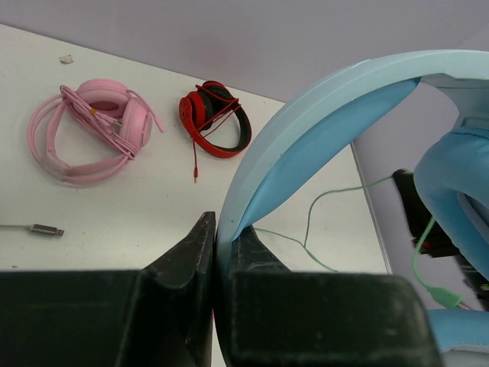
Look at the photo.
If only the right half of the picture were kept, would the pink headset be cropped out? yes
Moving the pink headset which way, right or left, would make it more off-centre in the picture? left
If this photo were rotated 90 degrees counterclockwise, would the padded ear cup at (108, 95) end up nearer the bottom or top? bottom
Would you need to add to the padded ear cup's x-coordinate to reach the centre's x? yes
